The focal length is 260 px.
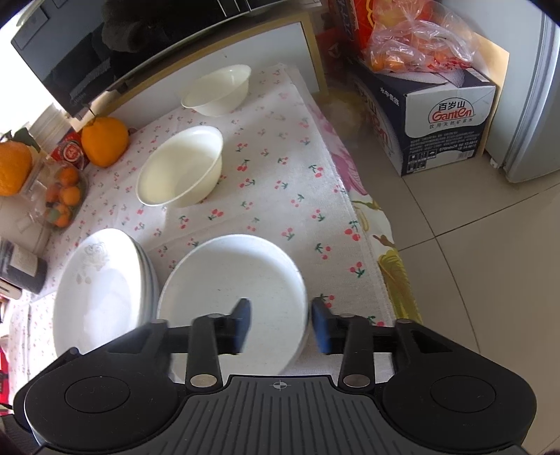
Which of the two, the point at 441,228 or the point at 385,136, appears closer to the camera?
the point at 441,228

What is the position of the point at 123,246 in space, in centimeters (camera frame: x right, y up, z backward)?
(-15.8, -0.6, -22.8)

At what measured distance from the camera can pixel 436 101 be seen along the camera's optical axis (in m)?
0.381

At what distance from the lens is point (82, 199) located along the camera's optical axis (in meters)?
0.375

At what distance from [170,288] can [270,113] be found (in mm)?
258

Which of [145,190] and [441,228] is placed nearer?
[145,190]

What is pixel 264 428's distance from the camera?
0.043 metres

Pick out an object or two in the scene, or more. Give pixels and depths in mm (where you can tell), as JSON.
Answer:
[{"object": "small cream bowl", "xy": [219, 89], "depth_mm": 361}, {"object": "fruit container", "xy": [61, 196], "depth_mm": 344}, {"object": "medium cream bowl", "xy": [182, 172], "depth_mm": 305}, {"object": "water carton", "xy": [438, 116]}, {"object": "microwave", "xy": [105, 53], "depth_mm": 263}, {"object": "large white bowl", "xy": [238, 291], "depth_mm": 170}]

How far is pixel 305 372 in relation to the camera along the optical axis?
0.170 m

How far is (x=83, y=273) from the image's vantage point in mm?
250

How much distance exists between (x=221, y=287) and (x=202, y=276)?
0.016m

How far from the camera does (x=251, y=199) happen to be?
257 mm

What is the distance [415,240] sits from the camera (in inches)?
19.70

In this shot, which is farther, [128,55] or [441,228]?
[441,228]

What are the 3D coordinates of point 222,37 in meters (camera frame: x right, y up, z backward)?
(-0.103, 0.358, -0.346)

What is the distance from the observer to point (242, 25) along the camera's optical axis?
1.140 feet

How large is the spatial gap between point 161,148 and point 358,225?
248mm

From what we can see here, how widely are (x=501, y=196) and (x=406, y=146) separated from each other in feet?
0.951
